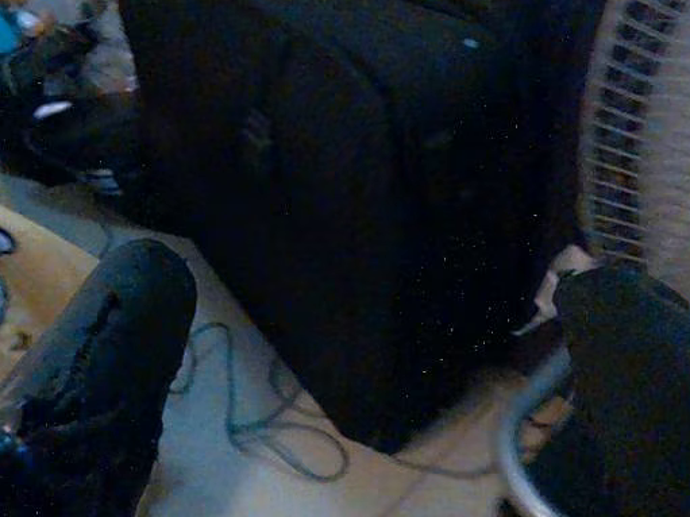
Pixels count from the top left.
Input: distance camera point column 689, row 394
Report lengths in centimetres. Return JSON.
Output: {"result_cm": 6.9}
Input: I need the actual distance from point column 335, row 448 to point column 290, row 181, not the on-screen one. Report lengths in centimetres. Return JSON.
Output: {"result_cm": 42.6}
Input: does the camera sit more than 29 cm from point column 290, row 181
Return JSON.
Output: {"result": true}
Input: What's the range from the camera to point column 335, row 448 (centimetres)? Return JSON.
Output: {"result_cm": 81.6}
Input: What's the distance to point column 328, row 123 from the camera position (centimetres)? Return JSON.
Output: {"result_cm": 50.3}
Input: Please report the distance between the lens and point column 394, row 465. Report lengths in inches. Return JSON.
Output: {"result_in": 31.5}
